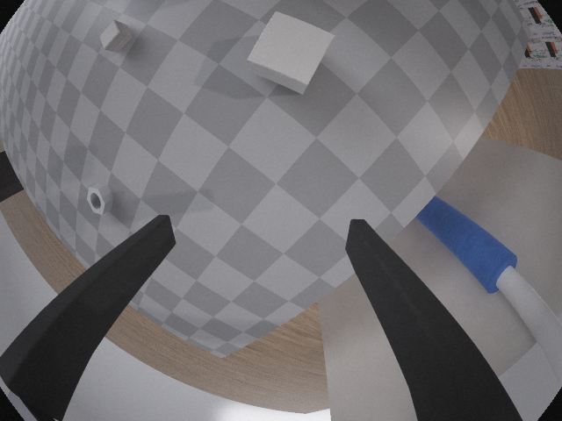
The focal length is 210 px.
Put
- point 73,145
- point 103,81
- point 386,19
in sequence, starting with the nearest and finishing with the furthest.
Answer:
point 386,19
point 103,81
point 73,145

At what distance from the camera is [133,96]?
141 millimetres

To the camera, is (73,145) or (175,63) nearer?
(175,63)

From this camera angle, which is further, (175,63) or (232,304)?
(232,304)

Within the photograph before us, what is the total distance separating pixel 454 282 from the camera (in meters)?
0.331

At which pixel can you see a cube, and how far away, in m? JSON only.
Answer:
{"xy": [289, 52], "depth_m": 0.099}

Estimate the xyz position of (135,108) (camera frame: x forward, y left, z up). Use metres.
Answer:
(0.147, 0.140, 0.098)

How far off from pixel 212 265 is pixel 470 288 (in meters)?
0.498

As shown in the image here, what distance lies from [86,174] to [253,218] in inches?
8.83

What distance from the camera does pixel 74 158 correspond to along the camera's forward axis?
165mm

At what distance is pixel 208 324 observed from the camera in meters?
0.265

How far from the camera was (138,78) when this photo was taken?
13.4 centimetres

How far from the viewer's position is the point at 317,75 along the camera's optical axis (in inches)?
5.42

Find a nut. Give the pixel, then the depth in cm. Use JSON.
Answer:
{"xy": [104, 196], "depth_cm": 17.0}

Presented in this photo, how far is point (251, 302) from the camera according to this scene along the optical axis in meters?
0.238

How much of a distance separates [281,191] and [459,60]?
23.6 cm

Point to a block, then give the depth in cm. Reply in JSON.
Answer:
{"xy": [121, 42], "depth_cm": 10.8}

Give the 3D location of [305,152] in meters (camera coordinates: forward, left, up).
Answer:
(0.164, -0.020, 0.048)

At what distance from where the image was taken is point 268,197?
0.595 feet

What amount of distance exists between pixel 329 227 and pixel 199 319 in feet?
0.767
